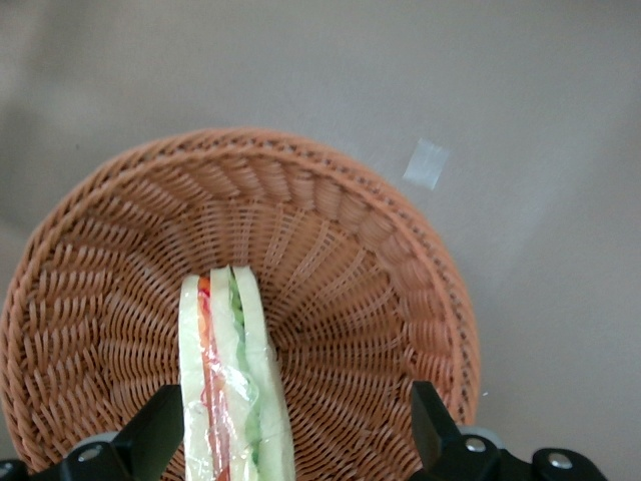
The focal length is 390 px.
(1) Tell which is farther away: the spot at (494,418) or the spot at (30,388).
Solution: the spot at (494,418)
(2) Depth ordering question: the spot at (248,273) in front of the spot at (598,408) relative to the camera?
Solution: yep
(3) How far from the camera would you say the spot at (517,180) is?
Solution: roughly 0.283m
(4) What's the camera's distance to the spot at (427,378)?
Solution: roughly 0.255m
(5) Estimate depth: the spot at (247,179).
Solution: roughly 0.252m
